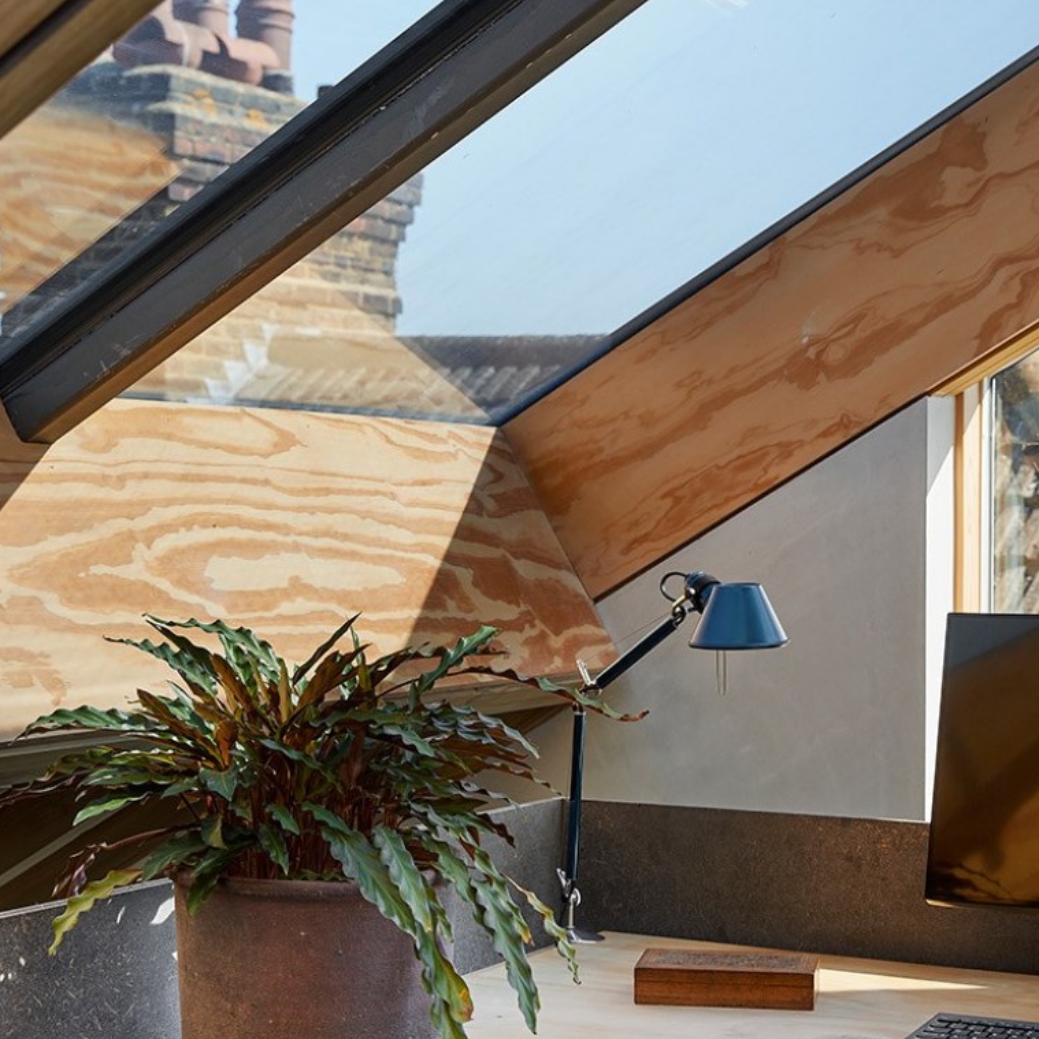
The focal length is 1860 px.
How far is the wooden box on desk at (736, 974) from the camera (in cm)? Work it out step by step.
Edge pixels: (633, 974), (816, 981)
True span ≈ 23.8 cm
Span in pixels = √((816 − 633)² + (981 − 974)²) = 183 px
Depth = focal length × true span / span in pixels = 1860 × 23.8 / 183 = 241.9 cm
